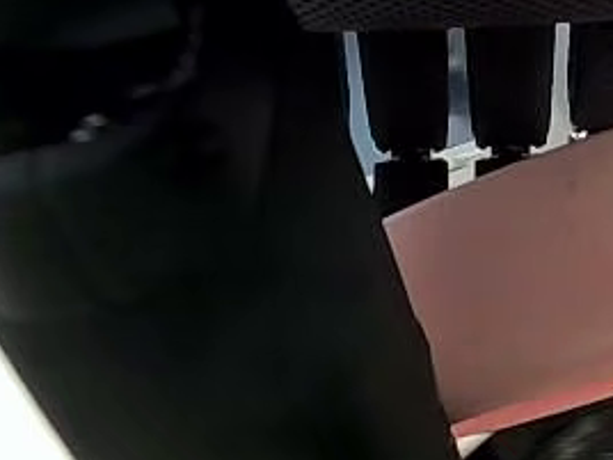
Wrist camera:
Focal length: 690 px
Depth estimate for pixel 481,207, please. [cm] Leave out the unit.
8.6
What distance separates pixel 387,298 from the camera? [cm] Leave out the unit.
6.8
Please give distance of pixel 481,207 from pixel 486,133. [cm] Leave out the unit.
5.9
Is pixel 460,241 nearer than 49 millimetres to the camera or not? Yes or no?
no
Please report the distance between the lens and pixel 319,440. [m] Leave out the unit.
0.068
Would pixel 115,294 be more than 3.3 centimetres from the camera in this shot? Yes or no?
yes
